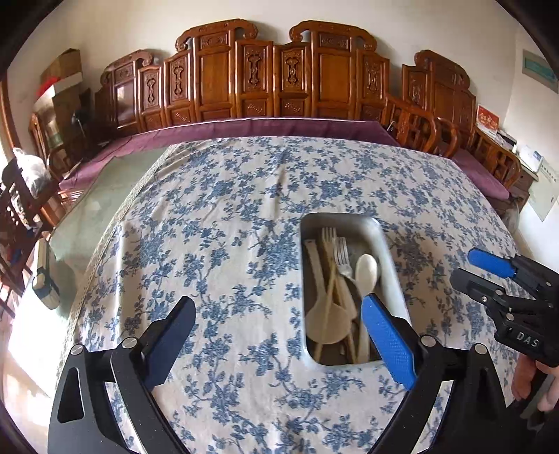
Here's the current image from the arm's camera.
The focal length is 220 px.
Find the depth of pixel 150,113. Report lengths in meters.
It's about 1.076 meters away.
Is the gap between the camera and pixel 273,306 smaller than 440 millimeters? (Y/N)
Y
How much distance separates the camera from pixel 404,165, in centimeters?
53.5 centimeters, roughly.
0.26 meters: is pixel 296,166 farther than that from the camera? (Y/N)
Y
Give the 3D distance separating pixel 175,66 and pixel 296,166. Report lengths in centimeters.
121.4 centimeters
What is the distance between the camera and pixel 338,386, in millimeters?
It's about 198 millimeters away.
